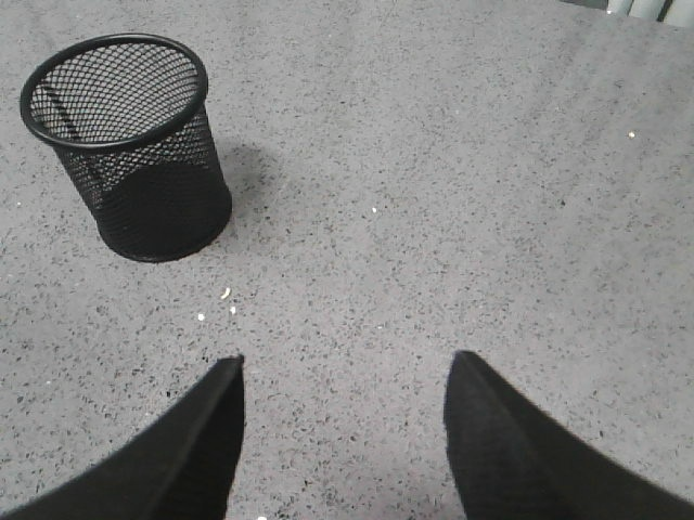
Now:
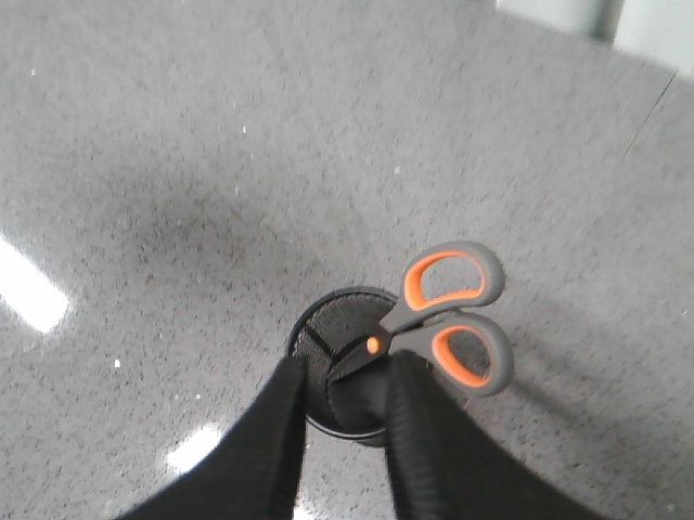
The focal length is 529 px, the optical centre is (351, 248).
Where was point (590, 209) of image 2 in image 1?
[363, 58]
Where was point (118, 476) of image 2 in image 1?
out of view
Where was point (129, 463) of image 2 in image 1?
out of view
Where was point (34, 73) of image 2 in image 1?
out of view
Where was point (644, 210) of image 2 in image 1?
[408, 55]
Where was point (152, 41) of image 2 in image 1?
out of view
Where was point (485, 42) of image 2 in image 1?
out of view
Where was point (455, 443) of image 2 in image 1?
on the gripper
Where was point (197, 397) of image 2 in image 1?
out of view
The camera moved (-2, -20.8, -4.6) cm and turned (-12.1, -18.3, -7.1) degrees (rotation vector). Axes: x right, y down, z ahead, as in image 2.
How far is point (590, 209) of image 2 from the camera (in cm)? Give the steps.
Same point in image 1: (363, 58)
Lens distortion: small
Corrected for the turn = (363, 58) rotated by (12.1, 18.3, 7.1) degrees = (588, -86)
Shift in y = -86 - 209 = -295 px
Pixels from centre = -86 - 248 = -334 px
Depth = (focal length * move down - pixels from centre * move ahead) / shift = (529 * (-20.8) - (-334) * (-4.6)) / (-295) = (-11003.2 - 1536.4) / (-295) = -12539.6 / (-295) = 42.5 cm
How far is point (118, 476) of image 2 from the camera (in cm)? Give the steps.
Same point in image 1: out of view, so can't triangulate
Depth: about 40.4 cm
